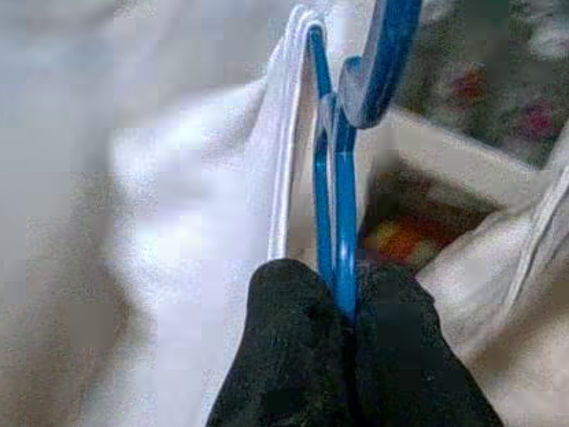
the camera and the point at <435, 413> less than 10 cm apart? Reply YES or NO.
YES.

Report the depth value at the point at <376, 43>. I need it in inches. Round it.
3 in.

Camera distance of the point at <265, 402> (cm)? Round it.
6 cm.

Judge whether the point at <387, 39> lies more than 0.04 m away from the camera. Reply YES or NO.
YES.

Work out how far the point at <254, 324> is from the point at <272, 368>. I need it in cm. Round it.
1 cm.

